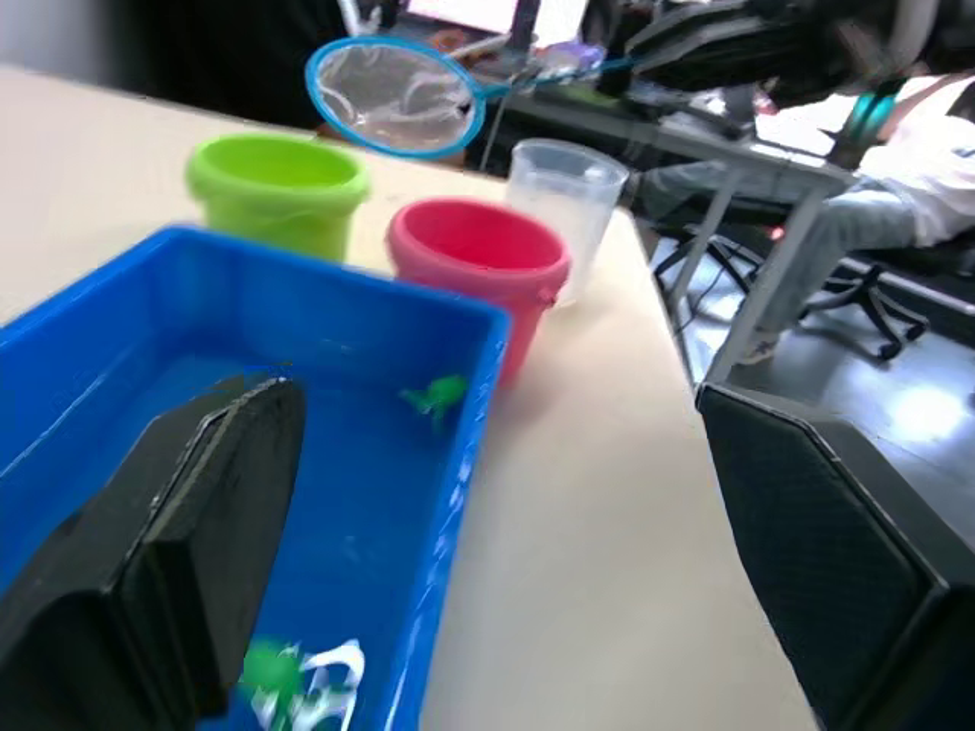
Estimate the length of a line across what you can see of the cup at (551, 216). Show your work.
Physical size: about 8.1 cm
Edges: (506, 199), (602, 237)
Size in the image = sqrt((602 - 506)^2 + (237 - 199)^2) = 103 px
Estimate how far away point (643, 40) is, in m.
0.283
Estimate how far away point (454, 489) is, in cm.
19.3
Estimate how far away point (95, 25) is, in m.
0.816
